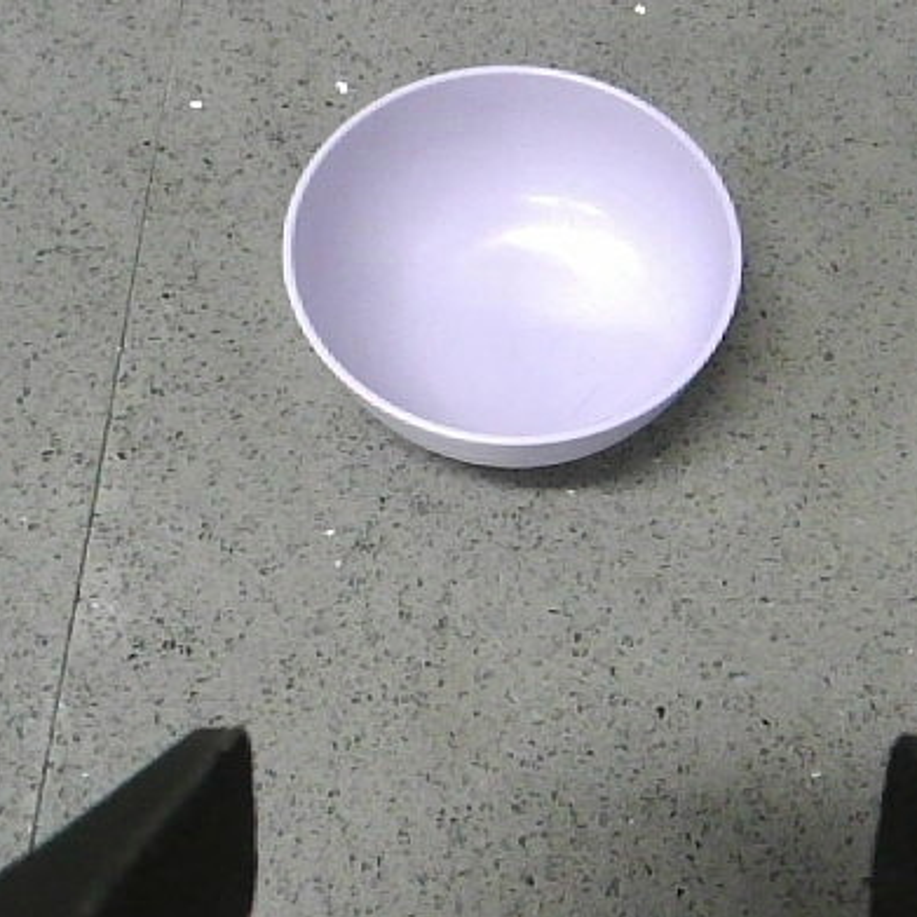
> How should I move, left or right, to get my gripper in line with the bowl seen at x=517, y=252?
left
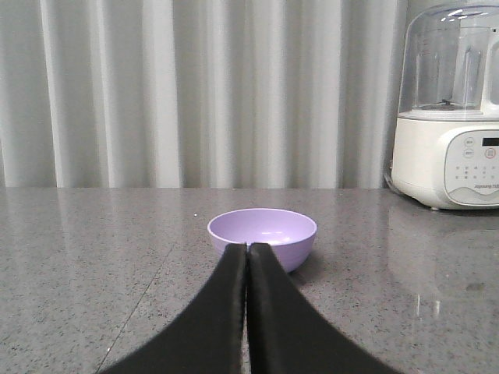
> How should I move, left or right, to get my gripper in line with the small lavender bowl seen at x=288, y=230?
right
